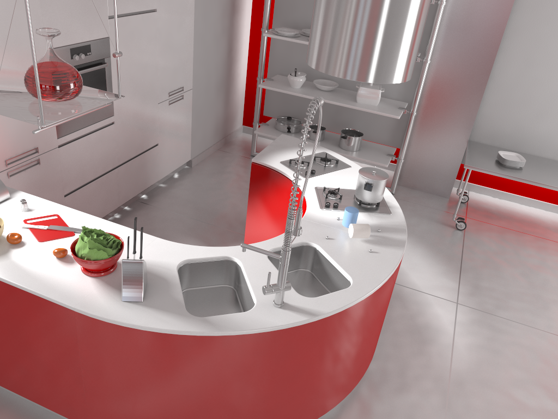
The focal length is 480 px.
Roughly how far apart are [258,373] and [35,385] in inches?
45.6

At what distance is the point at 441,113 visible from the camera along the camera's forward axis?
16.2ft

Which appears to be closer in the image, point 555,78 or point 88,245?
point 88,245

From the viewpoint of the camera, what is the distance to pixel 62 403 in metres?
2.38

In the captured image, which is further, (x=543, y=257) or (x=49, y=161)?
(x=543, y=257)

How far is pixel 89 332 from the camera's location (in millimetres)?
2040

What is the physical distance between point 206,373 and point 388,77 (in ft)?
5.91

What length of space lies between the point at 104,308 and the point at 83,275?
9.9 inches

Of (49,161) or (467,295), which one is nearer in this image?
(49,161)

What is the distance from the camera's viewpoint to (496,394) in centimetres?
299

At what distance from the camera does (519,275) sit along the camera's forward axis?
13.6ft

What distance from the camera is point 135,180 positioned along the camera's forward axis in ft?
14.2

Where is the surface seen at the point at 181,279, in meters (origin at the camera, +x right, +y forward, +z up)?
(-0.48, 2.39, -0.34)

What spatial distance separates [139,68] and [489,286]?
3.37 m

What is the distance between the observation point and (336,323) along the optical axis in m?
2.23

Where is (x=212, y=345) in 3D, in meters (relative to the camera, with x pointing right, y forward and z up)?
(-0.28, 2.00, -0.56)

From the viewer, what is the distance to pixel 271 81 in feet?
17.0

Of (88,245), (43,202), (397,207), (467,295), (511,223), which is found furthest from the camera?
(511,223)

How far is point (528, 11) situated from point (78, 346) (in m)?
4.52

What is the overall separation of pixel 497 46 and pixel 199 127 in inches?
120

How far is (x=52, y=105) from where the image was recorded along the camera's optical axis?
1.89 meters

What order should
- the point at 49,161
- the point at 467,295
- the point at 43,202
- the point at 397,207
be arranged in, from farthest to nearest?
1. the point at 467,295
2. the point at 49,161
3. the point at 397,207
4. the point at 43,202

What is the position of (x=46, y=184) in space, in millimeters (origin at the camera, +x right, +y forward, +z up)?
(-1597, 3321, 170)
